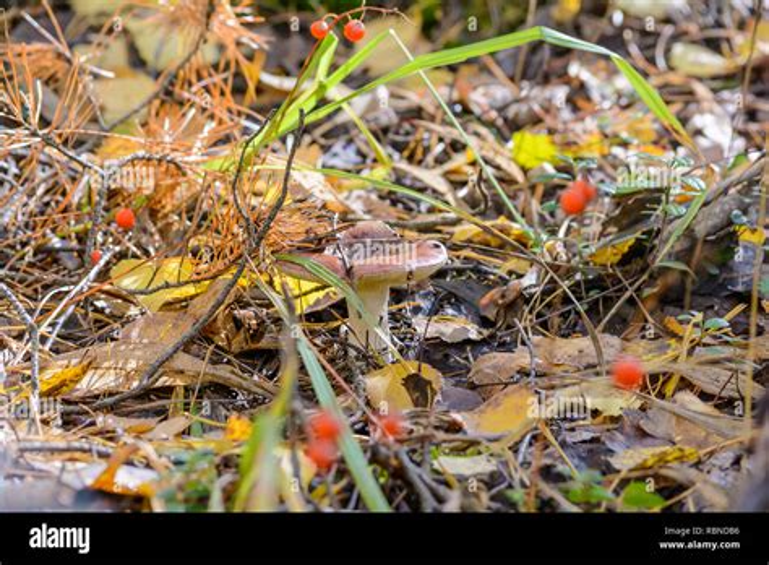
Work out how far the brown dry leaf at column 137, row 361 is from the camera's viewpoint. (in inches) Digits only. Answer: 27.8
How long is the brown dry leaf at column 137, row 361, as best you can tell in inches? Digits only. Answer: 4.2
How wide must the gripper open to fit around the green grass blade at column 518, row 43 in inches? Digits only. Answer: 0.3
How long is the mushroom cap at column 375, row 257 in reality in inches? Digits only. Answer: 2.9
